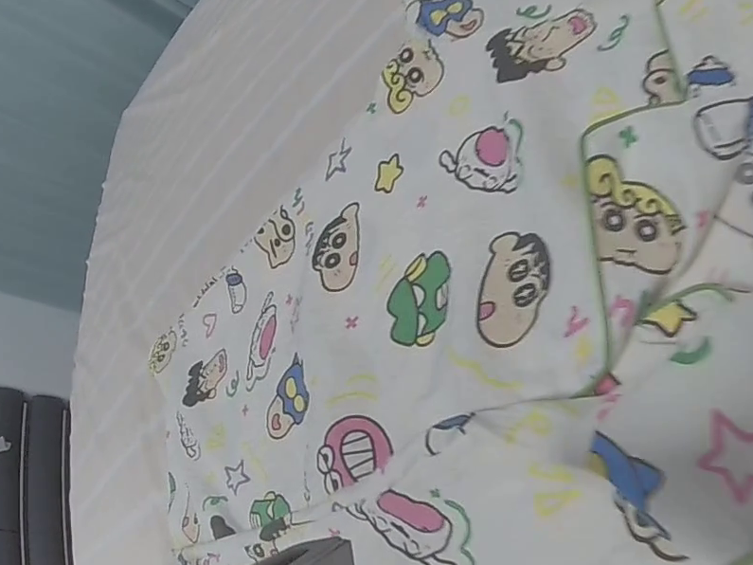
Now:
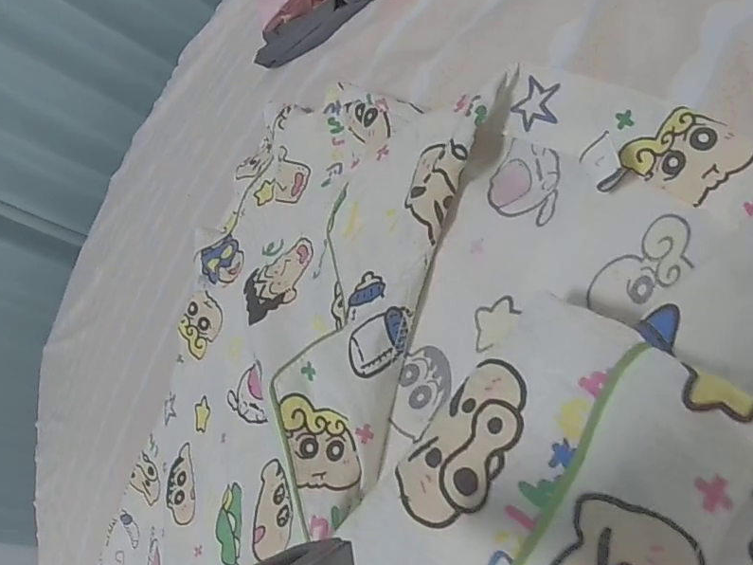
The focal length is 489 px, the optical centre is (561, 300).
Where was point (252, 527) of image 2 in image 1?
[475, 301]
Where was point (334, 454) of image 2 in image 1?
[646, 234]
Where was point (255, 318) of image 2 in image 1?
[506, 77]
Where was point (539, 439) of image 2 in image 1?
out of view
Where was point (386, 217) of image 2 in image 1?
[738, 9]
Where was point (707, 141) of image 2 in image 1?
out of view
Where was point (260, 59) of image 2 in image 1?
out of view
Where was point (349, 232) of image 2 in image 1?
[687, 10]
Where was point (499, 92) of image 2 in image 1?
out of view
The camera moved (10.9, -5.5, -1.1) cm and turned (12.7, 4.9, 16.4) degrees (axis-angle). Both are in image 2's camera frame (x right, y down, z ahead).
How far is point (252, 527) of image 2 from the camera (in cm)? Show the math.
Match in image 1: (475, 301)
Lens distortion: too large to triangulate
Depth by eye: about 20.7 cm
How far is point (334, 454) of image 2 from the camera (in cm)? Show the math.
Match in image 1: (646, 234)
Lens distortion: too large to triangulate
Depth by eye: about 19.1 cm
